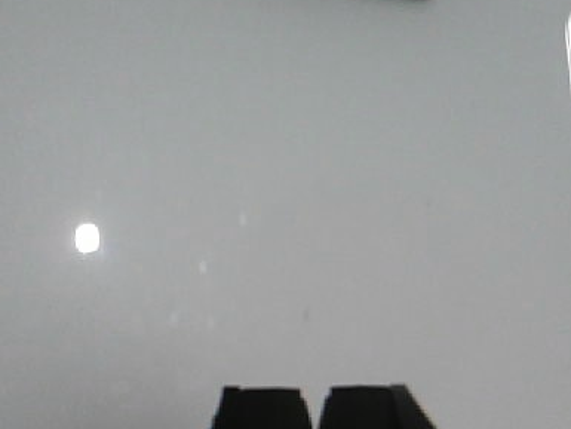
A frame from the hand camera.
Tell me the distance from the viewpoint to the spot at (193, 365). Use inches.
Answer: 14.3 inches
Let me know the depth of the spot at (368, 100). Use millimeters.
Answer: 476 millimeters
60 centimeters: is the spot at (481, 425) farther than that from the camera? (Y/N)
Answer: N
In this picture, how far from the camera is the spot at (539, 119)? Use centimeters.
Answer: 48.0 centimeters
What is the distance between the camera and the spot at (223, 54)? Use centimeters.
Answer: 48.8 centimeters
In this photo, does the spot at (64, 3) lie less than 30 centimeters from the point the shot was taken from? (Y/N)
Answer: N
